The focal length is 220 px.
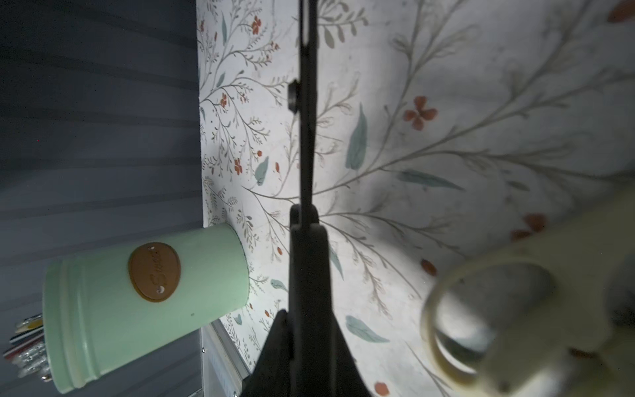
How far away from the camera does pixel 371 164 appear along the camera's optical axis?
12.5 centimetres

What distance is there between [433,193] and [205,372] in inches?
21.60

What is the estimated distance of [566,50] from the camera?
7.0 cm

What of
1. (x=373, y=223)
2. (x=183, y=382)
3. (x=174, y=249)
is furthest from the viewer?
(x=183, y=382)

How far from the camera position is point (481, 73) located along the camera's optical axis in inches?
3.37

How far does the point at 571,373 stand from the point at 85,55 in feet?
1.510

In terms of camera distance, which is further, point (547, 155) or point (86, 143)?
point (86, 143)

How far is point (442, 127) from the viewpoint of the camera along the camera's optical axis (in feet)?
0.319

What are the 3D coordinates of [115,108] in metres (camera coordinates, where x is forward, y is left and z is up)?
(0.297, 0.257, 0.107)

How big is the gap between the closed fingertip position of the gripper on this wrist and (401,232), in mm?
62

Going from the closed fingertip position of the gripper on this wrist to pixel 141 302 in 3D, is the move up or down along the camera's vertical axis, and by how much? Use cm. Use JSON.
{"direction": "down", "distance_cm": 3.7}

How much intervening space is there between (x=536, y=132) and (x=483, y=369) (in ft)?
0.276

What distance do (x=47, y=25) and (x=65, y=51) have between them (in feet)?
0.077

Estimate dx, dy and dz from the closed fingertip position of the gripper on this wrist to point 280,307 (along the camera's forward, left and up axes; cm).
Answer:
(11.7, 2.7, -5.0)

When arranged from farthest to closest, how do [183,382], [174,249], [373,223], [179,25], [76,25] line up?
[183,382], [179,25], [76,25], [174,249], [373,223]

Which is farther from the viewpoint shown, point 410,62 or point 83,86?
point 83,86

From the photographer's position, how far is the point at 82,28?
0.852ft

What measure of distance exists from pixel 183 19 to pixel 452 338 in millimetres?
446

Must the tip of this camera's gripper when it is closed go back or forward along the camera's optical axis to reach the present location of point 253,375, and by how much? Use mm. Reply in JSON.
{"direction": "back", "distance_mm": 34}

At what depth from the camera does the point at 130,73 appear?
29.8 cm

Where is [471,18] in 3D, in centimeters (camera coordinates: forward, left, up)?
(8.6, -6.4, 6.4)

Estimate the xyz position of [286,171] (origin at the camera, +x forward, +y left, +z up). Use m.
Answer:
(0.183, 0.017, 0.018)

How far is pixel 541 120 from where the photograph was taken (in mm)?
75

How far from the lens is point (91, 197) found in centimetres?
30.3

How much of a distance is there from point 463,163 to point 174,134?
384 millimetres

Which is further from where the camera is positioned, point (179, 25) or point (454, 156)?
point (179, 25)

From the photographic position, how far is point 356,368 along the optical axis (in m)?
0.062
